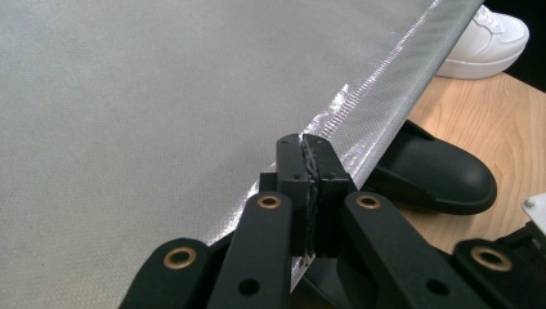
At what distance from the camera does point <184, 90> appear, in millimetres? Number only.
165
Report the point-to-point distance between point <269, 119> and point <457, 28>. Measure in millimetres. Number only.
123
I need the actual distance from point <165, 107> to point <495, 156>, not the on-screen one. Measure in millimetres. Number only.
418
